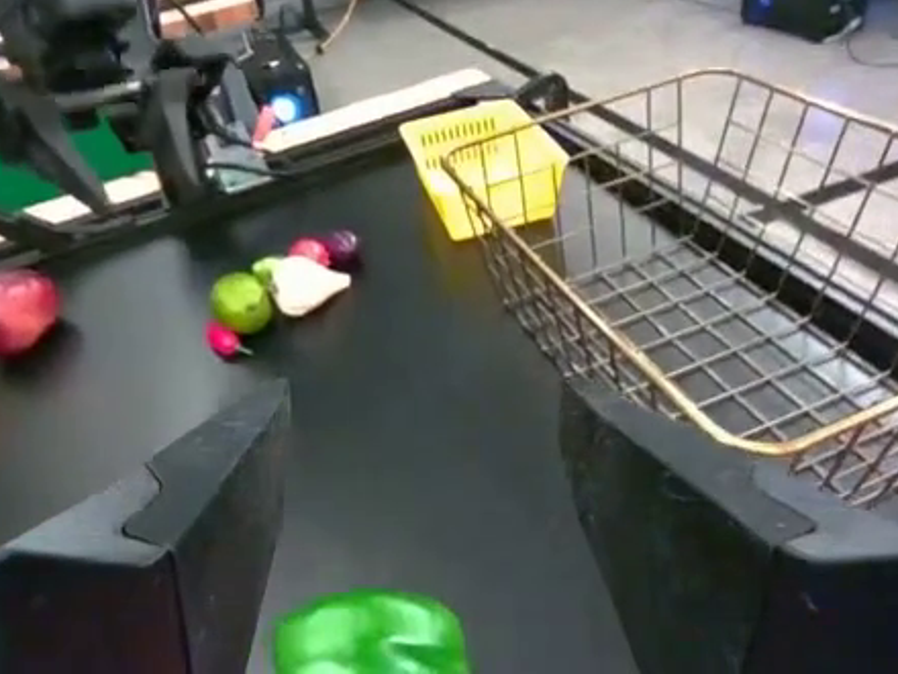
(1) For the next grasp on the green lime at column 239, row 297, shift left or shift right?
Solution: The green lime at column 239, row 297 is positioned to the gripper's left.
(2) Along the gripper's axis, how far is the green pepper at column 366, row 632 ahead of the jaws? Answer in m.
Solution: The along-axis distance from the fingertips to the green pepper at column 366, row 632 works out to 0.093 m.
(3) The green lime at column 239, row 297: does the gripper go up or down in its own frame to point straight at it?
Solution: In the gripper's own frame, pointing straight at the green lime at column 239, row 297 requires the gripper to move down.
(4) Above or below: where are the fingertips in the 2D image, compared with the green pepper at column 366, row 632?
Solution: The fingertips appear above the green pepper at column 366, row 632 in the 2D image.
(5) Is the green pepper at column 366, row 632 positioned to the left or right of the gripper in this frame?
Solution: For alignment with the green pepper at column 366, row 632, the direction of travel is left.
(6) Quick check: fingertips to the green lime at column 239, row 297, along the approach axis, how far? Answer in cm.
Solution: The fingertips would come level with the green lime at column 239, row 297 after a forward move of 37.5 cm.
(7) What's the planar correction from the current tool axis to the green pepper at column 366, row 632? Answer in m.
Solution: The in-plane displacement from the gripper axis to the green pepper at column 366, row 632 amounts to 0.016 m to the left and 0.146 m down.
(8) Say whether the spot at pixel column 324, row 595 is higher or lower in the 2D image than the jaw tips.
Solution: The spot at pixel column 324, row 595 is lower in the 2D image.
